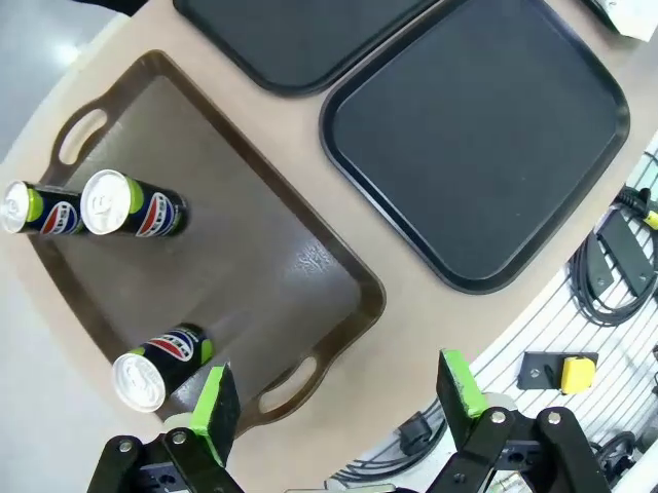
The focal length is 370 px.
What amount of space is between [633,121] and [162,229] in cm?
56.5

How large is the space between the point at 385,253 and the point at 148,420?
347mm

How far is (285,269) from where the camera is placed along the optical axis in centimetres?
36.6

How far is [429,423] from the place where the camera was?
1.609 ft

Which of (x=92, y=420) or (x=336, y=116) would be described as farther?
(x=92, y=420)

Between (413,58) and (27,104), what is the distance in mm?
1505

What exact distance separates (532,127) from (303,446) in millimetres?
432

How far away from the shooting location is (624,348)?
0.498m

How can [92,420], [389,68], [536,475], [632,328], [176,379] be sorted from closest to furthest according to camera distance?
1. [536,475]
2. [176,379]
3. [389,68]
4. [92,420]
5. [632,328]

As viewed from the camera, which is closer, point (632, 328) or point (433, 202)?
point (433, 202)

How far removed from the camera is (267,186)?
36.4 cm

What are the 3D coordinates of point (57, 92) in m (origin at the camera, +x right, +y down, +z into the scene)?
(-0.370, -0.216, 0.378)

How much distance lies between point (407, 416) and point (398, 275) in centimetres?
15.5

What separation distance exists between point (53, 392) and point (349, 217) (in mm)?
474

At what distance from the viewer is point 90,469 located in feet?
1.331

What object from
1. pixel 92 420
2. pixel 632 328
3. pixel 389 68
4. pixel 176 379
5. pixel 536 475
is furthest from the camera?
pixel 632 328

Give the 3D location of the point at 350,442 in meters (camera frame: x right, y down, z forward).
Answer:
(0.024, 0.210, 0.375)

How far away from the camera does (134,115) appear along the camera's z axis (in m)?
0.370

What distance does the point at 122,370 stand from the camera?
259 millimetres

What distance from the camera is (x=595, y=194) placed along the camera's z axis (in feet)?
1.137

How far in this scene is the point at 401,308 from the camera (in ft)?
1.195

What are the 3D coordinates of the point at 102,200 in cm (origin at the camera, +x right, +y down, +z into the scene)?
(-17.7, -4.0, 25.3)
